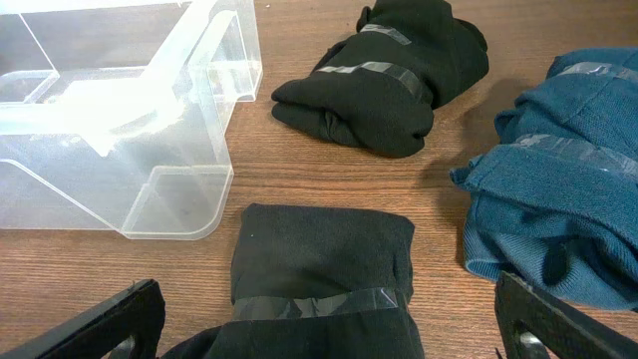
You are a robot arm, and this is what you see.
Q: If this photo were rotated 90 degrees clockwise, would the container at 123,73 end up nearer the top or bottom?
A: top
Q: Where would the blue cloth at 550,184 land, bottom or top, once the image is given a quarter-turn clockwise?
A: bottom
